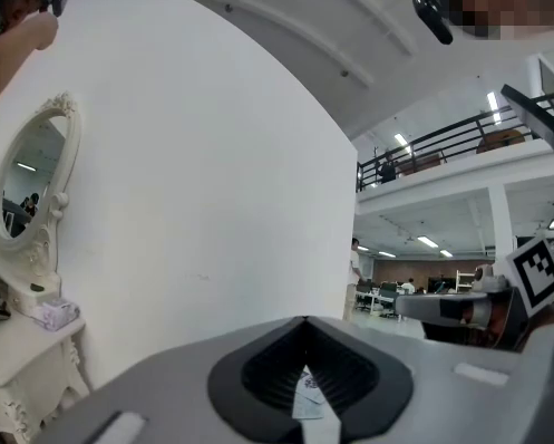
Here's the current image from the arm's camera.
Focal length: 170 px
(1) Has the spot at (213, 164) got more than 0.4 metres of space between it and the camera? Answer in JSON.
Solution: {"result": true}
